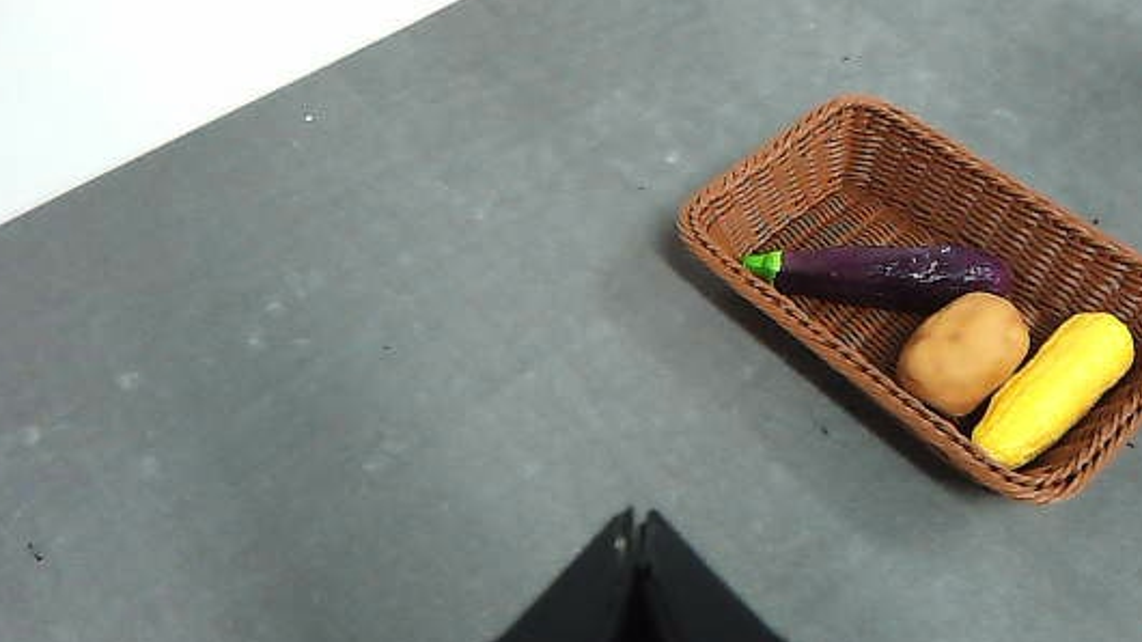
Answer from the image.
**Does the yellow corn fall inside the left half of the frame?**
no

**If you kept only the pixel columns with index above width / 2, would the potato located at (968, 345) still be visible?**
yes

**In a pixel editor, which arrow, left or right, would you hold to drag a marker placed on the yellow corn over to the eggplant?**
left

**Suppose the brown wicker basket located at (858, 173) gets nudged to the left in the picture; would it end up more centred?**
yes

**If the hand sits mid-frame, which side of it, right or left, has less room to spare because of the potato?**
right

